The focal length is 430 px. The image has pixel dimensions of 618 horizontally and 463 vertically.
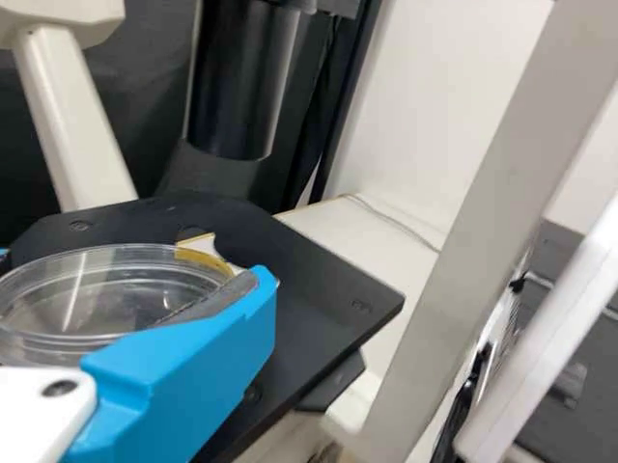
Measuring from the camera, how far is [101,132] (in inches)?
12.00

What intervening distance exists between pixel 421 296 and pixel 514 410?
0.265 feet

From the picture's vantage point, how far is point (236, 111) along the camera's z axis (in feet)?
0.639

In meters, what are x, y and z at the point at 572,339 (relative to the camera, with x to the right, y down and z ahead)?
(0.109, 0.045, 0.182)

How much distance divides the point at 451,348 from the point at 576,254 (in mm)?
79

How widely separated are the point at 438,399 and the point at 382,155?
2.471 feet

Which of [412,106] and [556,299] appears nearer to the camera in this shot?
[556,299]

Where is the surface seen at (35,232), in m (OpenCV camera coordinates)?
(-0.145, 0.001, 0.233)

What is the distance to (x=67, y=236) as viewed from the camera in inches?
9.30

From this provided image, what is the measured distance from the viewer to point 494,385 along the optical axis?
0.198 m

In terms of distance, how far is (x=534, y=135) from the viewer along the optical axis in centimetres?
12.5

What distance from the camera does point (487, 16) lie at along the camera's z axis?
722mm

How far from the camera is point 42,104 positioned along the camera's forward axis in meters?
0.293

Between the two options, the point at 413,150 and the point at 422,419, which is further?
the point at 413,150

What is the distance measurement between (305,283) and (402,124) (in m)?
0.660

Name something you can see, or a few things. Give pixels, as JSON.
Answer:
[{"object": "petri dish", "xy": [88, 304]}]

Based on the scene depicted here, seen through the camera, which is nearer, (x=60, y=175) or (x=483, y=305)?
(x=483, y=305)

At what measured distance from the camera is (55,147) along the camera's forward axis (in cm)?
29.1
